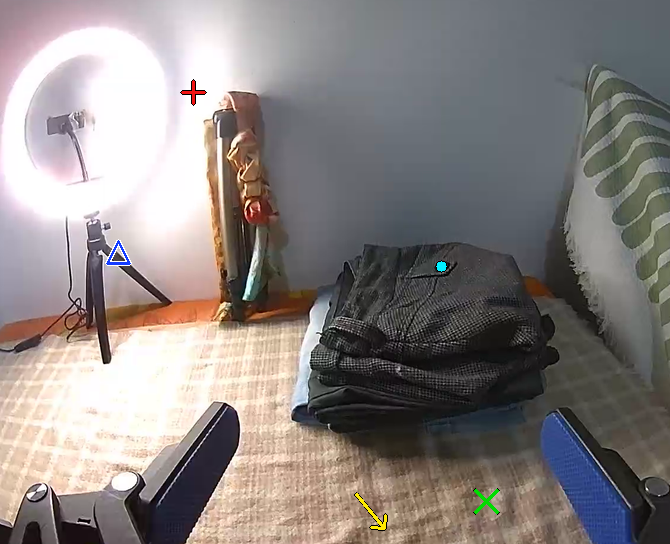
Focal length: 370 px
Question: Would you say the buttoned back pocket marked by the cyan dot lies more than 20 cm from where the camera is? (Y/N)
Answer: Y

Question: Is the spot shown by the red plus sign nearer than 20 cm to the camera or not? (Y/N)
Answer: N

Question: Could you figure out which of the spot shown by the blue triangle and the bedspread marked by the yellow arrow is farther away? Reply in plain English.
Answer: Between the bedspread marked by the yellow arrow and the spot shown by the blue triangle, the one that lies farther from the camera is the spot shown by the blue triangle.

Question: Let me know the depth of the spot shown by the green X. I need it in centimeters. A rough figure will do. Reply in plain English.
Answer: The spot shown by the green X sits 25 cm from the camera.

